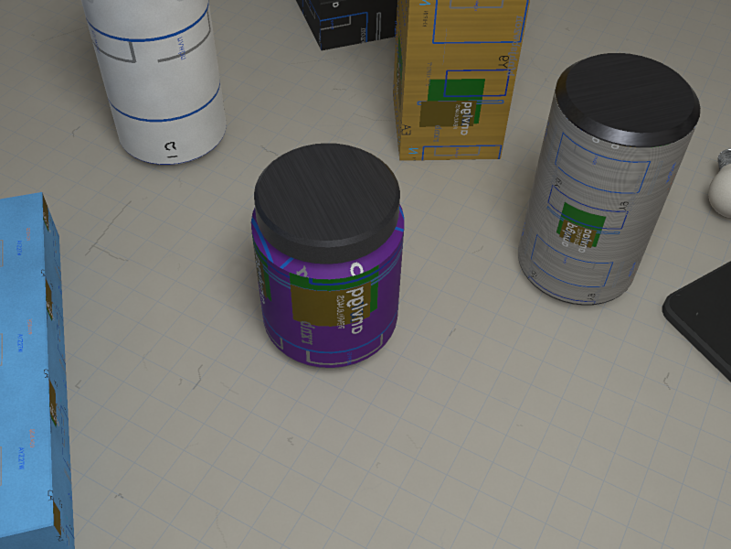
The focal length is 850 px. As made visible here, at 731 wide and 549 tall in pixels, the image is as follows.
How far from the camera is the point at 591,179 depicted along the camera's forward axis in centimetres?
39.2

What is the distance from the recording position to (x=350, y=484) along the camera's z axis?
39.4 centimetres

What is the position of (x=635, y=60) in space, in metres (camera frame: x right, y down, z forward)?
(0.128, -0.102, 0.403)

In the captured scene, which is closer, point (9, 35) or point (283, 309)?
point (283, 309)

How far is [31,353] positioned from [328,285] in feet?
0.47

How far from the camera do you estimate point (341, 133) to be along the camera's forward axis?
55.1 centimetres

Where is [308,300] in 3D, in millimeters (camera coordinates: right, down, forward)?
(-26, 12, 387)

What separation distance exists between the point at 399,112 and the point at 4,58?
28.9 centimetres

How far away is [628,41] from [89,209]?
397mm

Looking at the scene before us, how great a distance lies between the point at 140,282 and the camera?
469 millimetres

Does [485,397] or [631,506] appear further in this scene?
[485,397]

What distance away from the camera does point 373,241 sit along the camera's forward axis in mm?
370

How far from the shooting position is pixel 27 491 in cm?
35.0

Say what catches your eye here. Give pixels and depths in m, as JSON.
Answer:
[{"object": "jar", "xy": [328, 252], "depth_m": 0.365}]

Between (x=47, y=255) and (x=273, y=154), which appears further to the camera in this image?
(x=273, y=154)

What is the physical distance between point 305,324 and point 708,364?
0.693 feet

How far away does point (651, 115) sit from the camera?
37.8 cm

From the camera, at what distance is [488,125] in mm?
515
